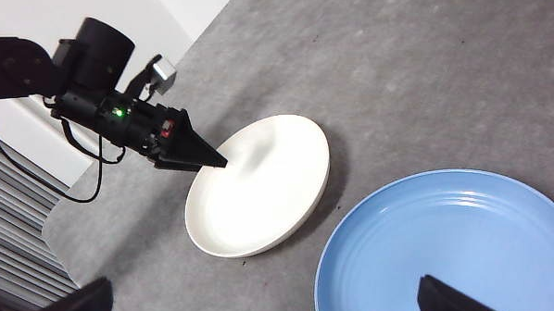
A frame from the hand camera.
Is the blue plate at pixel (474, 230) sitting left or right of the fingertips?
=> Going by the photo, right.
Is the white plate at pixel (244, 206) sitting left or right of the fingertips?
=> Going by the photo, left.
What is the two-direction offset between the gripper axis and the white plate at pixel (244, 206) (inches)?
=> You'd move 1.0 inches to the left and 5.2 inches down.
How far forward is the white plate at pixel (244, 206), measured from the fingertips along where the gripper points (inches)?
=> Around 14.3 inches to go.
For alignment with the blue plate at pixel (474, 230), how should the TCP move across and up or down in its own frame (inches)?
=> The alignment correction needed for the blue plate at pixel (474, 230) in the gripper frame is 6.7 inches to the right and 3.2 inches down.
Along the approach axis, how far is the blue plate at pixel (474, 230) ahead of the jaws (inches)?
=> 7.9 inches in the pointing direction.
